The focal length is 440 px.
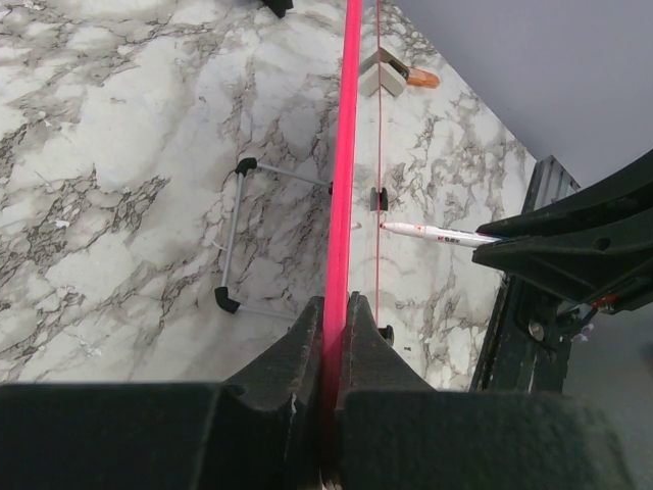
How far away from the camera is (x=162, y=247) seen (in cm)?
36.7

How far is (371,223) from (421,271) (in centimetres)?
8.5

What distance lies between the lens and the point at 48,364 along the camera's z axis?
29.7 centimetres

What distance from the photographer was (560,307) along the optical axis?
0.605 meters

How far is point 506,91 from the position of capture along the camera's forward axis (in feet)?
2.522

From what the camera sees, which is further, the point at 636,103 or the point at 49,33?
the point at 636,103

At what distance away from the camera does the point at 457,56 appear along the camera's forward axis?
771mm

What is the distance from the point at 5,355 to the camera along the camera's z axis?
288 millimetres

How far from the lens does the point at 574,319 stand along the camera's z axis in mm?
616

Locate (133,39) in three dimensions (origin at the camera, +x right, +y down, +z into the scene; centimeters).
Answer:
(-18.2, -19.5, 43.1)

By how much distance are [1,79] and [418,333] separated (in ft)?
1.416

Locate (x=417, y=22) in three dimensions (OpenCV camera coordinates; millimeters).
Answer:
(161, -389, 765)

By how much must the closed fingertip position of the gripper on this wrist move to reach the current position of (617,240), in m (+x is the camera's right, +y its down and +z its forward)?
(0.157, -0.023, 0.082)

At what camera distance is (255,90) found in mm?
489

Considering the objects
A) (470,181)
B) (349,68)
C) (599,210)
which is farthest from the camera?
(470,181)

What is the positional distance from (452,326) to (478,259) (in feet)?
0.763

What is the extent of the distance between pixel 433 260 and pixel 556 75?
43.8 centimetres

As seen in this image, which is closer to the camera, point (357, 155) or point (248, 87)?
point (248, 87)

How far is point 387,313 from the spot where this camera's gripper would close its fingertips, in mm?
323

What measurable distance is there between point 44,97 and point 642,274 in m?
0.446

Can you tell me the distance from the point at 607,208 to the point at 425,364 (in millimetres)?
266

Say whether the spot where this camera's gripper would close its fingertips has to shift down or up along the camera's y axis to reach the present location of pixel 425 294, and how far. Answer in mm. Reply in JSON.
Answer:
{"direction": "down", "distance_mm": 37}

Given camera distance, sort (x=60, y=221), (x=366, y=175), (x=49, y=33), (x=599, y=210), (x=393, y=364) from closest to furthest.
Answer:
(x=393, y=364), (x=599, y=210), (x=60, y=221), (x=49, y=33), (x=366, y=175)

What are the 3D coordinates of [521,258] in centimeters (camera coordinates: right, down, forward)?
(12.8, 0.9, 28.1)

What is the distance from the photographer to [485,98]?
0.796 metres

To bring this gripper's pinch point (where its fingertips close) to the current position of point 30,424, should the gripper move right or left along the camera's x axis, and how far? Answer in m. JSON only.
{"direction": "left", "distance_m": 0.025}

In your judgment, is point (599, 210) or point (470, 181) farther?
point (470, 181)
